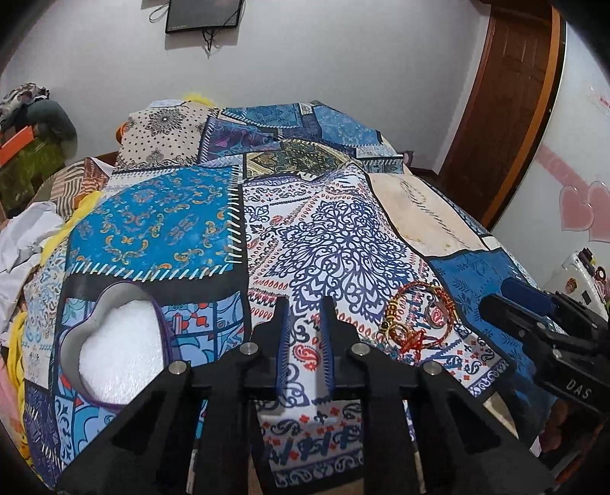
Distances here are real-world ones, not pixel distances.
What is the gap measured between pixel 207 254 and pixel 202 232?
0.03 m

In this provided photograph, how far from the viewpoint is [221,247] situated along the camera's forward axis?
0.22m

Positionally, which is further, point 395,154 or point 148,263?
point 395,154

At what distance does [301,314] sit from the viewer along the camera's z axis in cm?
14.1

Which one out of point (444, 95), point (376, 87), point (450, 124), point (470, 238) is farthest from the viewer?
point (450, 124)

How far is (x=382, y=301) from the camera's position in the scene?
156mm

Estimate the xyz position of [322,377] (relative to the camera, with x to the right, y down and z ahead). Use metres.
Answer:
(0.009, 0.075, 0.118)

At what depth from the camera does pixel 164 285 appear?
183mm

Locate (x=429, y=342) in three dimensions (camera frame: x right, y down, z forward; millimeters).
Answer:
(88, 68, 139)

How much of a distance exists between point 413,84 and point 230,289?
1.87m

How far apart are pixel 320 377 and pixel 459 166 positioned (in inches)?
84.09

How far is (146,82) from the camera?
33.21 inches

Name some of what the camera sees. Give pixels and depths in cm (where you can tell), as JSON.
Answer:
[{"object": "heart-shaped box", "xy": [114, 350]}, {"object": "quilt", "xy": [152, 221], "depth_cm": 22.5}]

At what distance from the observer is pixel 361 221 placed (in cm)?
21.0

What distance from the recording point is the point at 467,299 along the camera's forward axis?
0.559 feet

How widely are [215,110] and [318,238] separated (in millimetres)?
584

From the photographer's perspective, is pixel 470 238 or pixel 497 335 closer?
pixel 497 335

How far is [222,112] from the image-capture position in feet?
1.83
